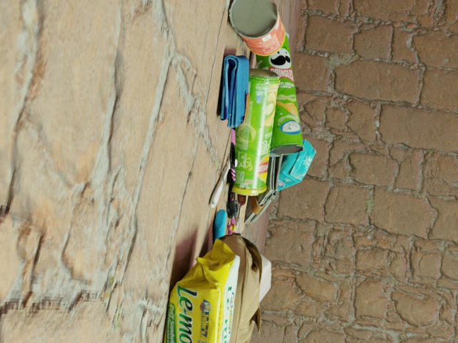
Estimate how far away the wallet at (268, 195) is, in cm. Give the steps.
Edge pixels: (282, 156), (247, 223)
Actual size parallel to the image plane ≈ 14.6 cm
Size in pixels = √((282 - 247)² + (223 - 156)²) = 76 px
Focal length ≈ 650 px
Depth = focal length × actual size / size in pixels = 650 × 14.6 / 76 = 124.9 cm
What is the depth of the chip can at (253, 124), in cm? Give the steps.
Edge pixels: (262, 69), (245, 195)
Actual size parallel to the image plane ≈ 22.7 cm
Size in pixels = √((262 - 245)² + (195 - 69)²) = 127 px
Depth = focal length × actual size / size in pixels = 650 × 22.7 / 127 = 116.2 cm
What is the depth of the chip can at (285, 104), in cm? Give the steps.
Edge pixels: (285, 34), (302, 149)
Actual size parallel to the image plane ≈ 22.1 cm
Size in pixels = √((302 - 285)² + (149 - 34)²) = 116 px
Depth = focal length × actual size / size in pixels = 650 × 22.1 / 116 = 123.8 cm
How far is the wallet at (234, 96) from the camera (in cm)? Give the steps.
Edge pixels: (236, 55), (232, 128)
Actual size parallel to the image plane ≈ 11.1 cm
Size in pixels = √((236 - 232)² + (128 - 55)²) = 73 px
Depth = focal length × actual size / size in pixels = 650 × 11.1 / 73 = 98.8 cm
